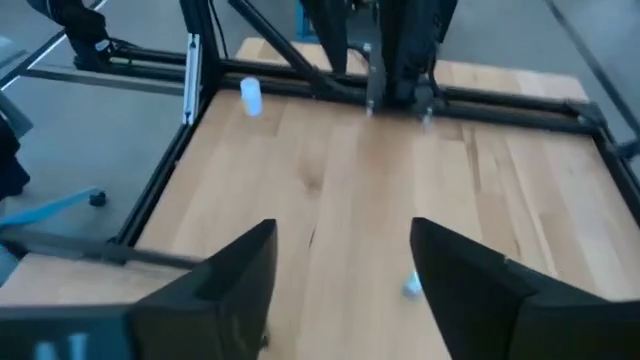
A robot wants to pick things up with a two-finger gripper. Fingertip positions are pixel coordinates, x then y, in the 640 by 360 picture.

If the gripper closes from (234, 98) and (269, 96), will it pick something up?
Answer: Yes

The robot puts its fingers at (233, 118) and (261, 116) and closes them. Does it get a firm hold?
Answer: No

